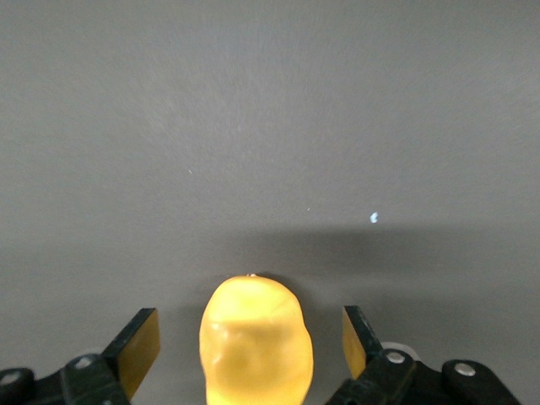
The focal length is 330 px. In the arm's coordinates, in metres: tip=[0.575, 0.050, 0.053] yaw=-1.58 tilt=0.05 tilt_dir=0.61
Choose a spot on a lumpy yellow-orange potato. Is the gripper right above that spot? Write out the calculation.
Lumpy yellow-orange potato: at (256, 342)
Where the gripper would land: (253, 323)
Error right in the picture ≈ 0.001 m
Error up in the picture ≈ -0.010 m
Picture right, in the arm's axes = (cos(yaw), sin(yaw)) = (cos(-1.58), sin(-1.58)) = (-0.009, -1.000)
Picture up, in the arm's axes = (-sin(yaw), cos(yaw)) = (1.000, -0.009)
Move = error right × picture right + error up × picture up = 0.001 × (-0.009, -1.000) + (-0.010) × (1.000, -0.009) = (-0.010, -0.001) m
New position = tip + move = (0.575, 0.050) + (-0.010, -0.001) = (0.565, 0.049) m
Distance to move = √((-0.010)² + (-0.001)²) = 0.010 m
Lined up (within 0.02 m)? 0.010 < 0.02, so yes
